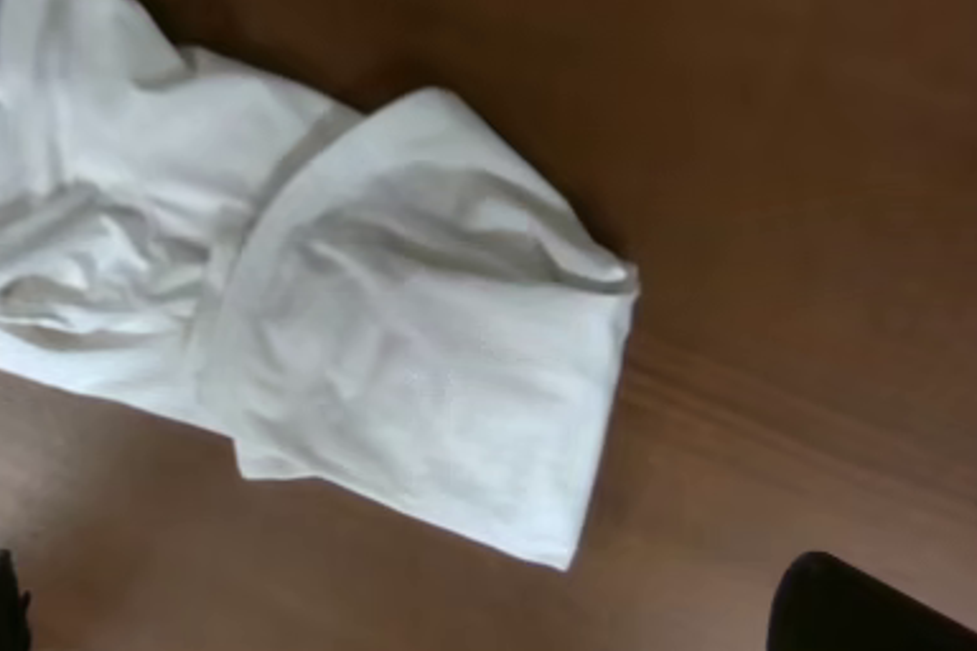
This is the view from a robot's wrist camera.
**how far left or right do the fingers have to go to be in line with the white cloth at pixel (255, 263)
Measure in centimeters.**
It's 7.6 centimeters to the left.

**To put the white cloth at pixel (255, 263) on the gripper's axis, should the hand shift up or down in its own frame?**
Go down.

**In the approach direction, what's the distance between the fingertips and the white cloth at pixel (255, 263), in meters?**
About 0.326 meters.

